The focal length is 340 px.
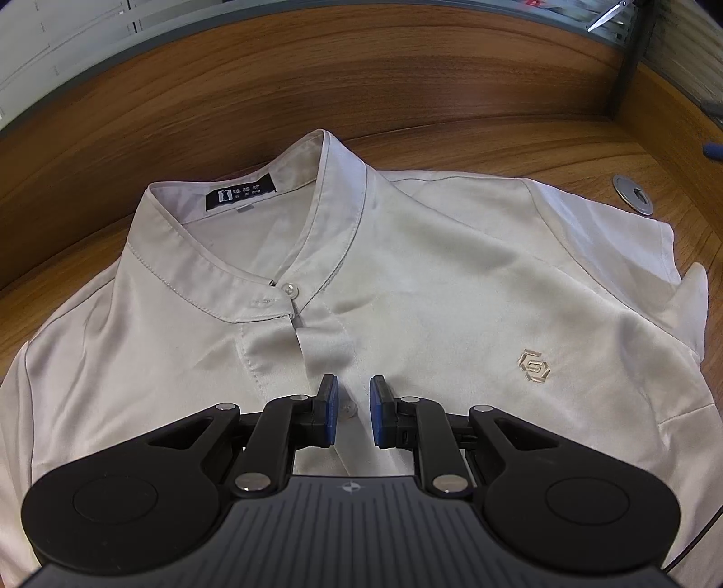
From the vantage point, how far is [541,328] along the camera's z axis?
0.171 metres

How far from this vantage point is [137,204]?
24.0 centimetres

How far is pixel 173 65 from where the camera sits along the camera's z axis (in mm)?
166

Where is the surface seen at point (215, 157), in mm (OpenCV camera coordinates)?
(-111, -120, 244)

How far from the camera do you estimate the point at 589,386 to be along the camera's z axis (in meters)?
0.152

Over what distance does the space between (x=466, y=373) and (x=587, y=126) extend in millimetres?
407

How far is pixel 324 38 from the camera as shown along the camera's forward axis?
19.4 centimetres

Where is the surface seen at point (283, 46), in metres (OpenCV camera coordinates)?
(-0.048, -0.185, 0.189)

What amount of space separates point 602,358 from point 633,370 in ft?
0.088

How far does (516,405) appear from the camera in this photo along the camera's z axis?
15.3 cm

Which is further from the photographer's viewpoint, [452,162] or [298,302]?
[452,162]

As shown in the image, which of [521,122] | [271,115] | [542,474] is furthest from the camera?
[521,122]

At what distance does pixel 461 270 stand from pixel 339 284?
0.071 meters

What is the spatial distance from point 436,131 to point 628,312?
234mm

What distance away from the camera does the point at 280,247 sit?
0.209m

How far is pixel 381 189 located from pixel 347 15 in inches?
5.60

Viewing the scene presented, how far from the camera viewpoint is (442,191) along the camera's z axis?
0.745 feet

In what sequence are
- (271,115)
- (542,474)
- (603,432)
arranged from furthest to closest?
(271,115), (603,432), (542,474)

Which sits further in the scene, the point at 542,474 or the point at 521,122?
the point at 521,122

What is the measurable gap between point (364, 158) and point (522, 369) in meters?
0.205

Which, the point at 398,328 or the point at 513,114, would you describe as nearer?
the point at 398,328

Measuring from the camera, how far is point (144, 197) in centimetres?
19.6

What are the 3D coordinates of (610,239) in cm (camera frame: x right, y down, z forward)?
(21.5, -5.3, 21.6)
